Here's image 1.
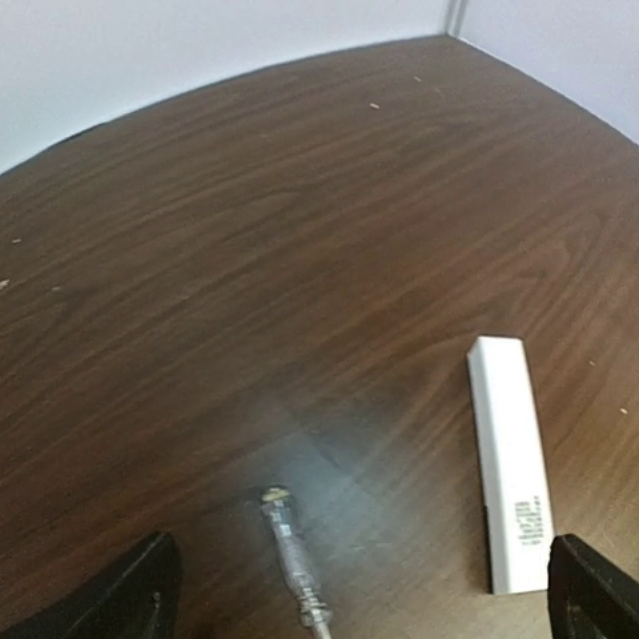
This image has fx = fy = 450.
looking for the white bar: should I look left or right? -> Right.
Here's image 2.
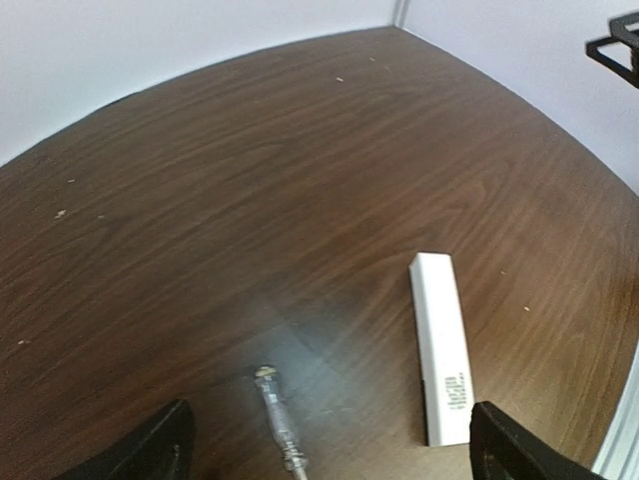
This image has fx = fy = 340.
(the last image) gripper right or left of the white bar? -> Left.
